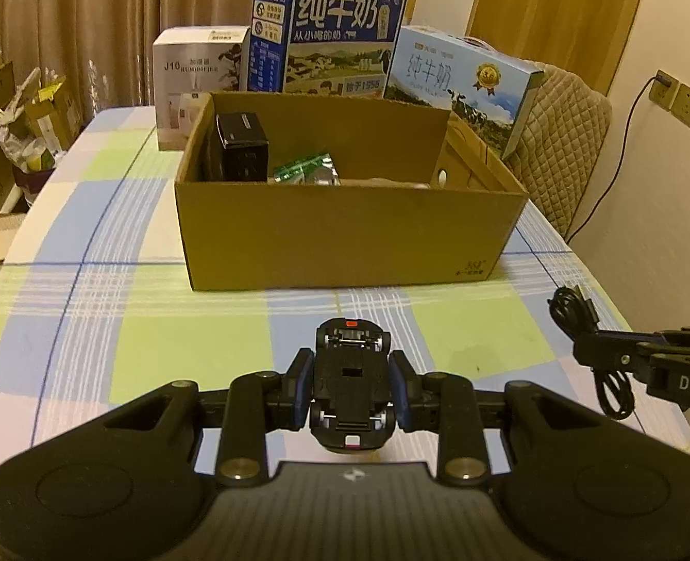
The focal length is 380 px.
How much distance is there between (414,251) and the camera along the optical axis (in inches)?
15.02

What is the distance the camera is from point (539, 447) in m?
0.062

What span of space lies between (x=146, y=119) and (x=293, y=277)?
1.653 feet

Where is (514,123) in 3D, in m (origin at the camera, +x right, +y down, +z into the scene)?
(0.303, -0.280, 0.601)

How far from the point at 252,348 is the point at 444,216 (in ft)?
0.711

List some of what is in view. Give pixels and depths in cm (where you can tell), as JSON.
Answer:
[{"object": "small black toy car", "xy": [351, 382], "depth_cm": 14.5}, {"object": "blue-green-white checked tablecloth", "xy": [106, 274], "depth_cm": 36.5}, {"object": "black rectangular case", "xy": [240, 145], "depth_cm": 33.8}, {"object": "green foil packet", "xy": [305, 168]}, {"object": "open brown cardboard box", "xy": [343, 237], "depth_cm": 35.1}]

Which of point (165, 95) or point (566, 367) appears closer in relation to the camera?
point (566, 367)

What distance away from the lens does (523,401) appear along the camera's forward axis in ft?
0.272

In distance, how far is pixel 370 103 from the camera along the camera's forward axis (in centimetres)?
46.8

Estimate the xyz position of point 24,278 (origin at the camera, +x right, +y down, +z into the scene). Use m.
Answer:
(-0.373, 0.002, 0.332)

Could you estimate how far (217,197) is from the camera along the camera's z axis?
294 mm

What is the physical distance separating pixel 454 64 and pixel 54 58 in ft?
5.230

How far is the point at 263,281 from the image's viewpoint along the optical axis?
37.7cm

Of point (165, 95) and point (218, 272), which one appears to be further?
point (165, 95)

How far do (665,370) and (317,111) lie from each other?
46.3 cm

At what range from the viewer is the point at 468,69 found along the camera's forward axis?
59.3 cm

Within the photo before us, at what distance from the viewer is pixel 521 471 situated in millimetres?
56

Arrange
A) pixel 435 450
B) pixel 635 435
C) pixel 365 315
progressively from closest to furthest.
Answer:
pixel 635 435, pixel 435 450, pixel 365 315
